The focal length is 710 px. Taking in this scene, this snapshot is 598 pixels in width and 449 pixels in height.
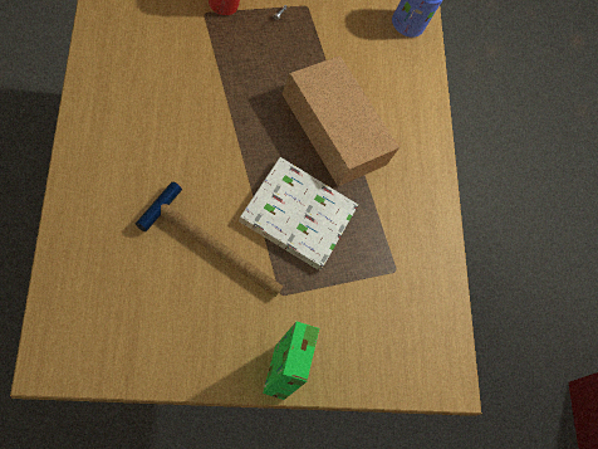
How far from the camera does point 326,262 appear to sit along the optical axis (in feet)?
4.65

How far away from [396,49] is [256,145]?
1.462 feet

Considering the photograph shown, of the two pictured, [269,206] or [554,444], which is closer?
[269,206]

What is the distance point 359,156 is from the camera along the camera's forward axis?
1.44m

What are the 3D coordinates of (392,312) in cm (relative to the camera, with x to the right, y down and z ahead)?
(18.5, 17.3, 141.0)

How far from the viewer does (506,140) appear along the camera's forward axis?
9.162 feet

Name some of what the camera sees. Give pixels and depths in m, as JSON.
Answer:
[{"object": "jar", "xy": [420, 3], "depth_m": 1.586}, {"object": "box", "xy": [292, 361], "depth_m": 1.147}]

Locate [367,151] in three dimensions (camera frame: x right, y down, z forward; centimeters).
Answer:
(13.9, -14.8, 144.5)

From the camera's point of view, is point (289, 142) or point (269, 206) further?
point (289, 142)

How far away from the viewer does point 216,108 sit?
1.50m

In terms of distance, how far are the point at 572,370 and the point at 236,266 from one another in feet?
5.24

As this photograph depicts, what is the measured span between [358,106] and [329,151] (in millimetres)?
118

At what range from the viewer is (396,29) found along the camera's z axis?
168.9cm

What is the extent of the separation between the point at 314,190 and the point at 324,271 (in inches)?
6.54

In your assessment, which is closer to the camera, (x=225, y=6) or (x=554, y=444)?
(x=225, y=6)

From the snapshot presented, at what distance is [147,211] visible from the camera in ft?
4.41

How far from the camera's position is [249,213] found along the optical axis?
139.4 centimetres

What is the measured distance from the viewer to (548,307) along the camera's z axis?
2.54m
